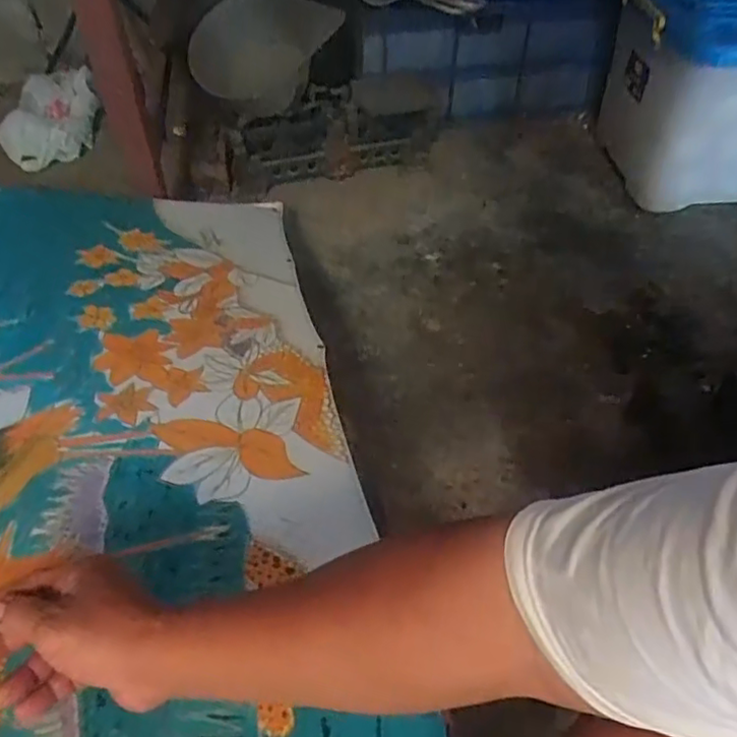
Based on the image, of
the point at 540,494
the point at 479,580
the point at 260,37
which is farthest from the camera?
the point at 260,37

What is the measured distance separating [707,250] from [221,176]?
98.2 centimetres

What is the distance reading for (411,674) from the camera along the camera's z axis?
0.34m

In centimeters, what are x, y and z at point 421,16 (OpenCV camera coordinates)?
(10.8, -71.5, 129.9)

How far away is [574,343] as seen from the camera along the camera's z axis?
1.10 metres

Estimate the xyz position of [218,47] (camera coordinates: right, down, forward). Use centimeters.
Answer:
(-27.9, -59.6, 118.7)

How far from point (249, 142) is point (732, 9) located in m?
0.95

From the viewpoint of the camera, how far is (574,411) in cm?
102.2

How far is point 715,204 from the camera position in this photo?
126.6cm

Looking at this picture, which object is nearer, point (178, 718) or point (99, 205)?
point (178, 718)

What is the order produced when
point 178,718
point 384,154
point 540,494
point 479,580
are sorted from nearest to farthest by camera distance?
point 479,580 < point 178,718 < point 540,494 < point 384,154

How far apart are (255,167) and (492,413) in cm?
76.5

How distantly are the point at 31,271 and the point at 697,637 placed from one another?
88.4 cm

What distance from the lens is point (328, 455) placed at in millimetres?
672

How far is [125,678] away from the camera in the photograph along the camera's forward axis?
15.58 inches

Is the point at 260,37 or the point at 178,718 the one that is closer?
the point at 178,718

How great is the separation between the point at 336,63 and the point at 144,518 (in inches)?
39.98

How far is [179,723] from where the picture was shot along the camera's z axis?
46.3 centimetres

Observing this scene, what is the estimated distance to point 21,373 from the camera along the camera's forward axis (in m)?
0.72

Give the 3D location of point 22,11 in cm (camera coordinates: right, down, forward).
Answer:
(-85.5, -88.3, 158.5)

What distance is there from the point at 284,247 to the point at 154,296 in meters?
0.23

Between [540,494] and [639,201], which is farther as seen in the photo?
[639,201]

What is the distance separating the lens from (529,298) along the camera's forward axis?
1173 mm
